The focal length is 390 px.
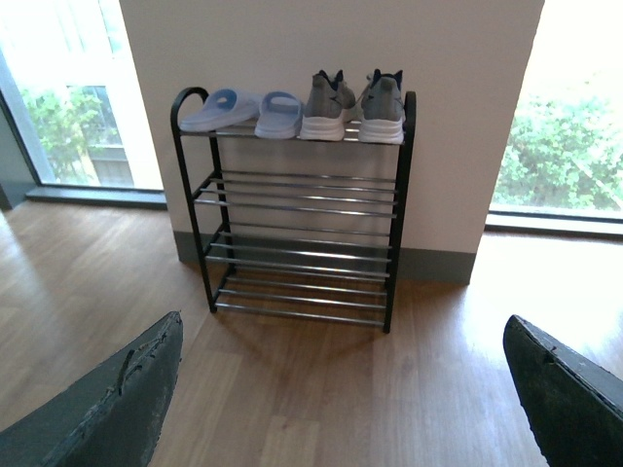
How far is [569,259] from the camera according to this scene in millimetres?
1257

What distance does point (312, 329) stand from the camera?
1.026 metres

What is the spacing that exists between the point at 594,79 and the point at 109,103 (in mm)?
1616

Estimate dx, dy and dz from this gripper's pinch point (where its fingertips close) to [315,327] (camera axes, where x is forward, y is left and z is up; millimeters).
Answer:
(933, -3, -216)

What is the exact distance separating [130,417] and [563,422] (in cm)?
8.7

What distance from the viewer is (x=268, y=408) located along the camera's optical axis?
83.7 centimetres

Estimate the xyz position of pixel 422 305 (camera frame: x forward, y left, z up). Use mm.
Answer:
(1096, -315, -190)

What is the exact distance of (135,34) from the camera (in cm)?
91.9

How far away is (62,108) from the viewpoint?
4.858 ft

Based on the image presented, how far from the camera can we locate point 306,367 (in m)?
0.925

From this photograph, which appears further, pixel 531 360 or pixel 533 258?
pixel 533 258

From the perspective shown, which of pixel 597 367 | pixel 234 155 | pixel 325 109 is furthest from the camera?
pixel 234 155

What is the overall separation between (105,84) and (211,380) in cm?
115.2

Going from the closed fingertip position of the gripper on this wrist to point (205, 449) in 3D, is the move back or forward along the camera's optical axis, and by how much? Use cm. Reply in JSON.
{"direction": "forward", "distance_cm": 66.7}

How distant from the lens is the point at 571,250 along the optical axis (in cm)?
129.5

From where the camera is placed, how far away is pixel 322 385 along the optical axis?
0.881 m

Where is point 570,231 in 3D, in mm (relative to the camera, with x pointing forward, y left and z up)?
(1358, -916, 24)

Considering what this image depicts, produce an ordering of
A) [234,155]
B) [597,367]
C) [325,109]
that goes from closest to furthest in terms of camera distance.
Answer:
[597,367] → [325,109] → [234,155]

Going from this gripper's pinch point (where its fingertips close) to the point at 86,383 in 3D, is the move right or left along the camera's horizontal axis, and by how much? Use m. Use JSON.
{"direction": "left", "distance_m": 0.050}

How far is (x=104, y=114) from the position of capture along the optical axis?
4.817 feet

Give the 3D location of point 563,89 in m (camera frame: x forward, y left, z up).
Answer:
(1.149, -0.752, 0.446)

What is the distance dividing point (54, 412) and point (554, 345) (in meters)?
0.099

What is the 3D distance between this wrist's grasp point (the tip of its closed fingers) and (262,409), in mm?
821

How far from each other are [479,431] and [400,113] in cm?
65.7

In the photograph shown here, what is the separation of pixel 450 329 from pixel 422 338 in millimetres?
85

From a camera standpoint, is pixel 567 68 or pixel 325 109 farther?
pixel 567 68
